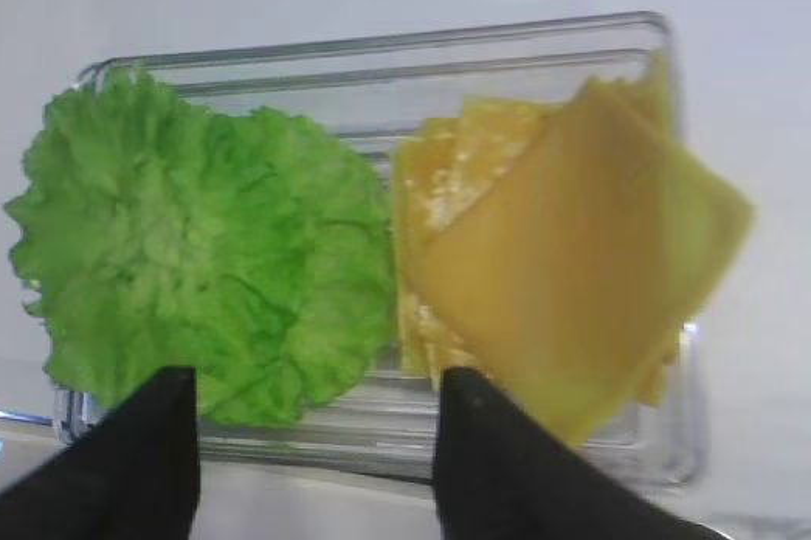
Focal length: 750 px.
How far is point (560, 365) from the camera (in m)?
0.23
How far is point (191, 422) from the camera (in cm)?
11.3
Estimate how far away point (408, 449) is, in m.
0.26
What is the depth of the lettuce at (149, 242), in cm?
24.5
